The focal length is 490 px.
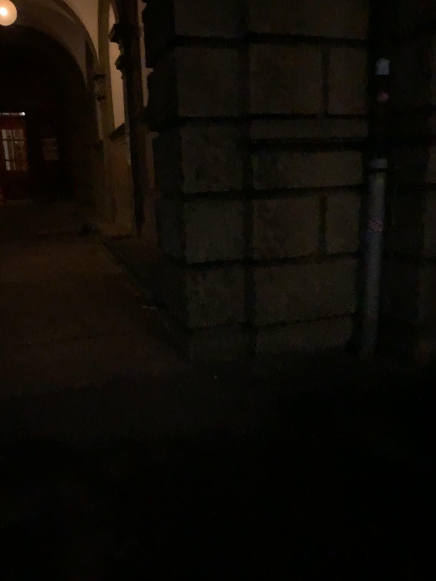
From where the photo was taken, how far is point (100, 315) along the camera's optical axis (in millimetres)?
4918

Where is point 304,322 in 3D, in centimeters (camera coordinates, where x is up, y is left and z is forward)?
(-30, -69, 381)

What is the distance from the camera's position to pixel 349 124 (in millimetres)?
3555

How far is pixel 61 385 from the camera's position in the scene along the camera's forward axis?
3.46 m

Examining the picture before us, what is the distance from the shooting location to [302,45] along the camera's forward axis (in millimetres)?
3316

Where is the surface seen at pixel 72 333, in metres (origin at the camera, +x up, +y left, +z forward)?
(-0.45, 1.32, 4.43)

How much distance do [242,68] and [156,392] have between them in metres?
2.29

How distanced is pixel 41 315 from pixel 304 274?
273 cm

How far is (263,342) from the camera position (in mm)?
3760

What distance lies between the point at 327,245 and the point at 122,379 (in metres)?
1.83

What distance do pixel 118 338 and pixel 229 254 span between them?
1412mm

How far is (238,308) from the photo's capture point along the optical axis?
3.70 m

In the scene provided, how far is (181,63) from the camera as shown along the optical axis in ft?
10.7

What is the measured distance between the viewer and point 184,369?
143 inches

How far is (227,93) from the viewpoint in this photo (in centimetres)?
338

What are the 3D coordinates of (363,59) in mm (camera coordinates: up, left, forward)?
(1607, -1043, 3461)
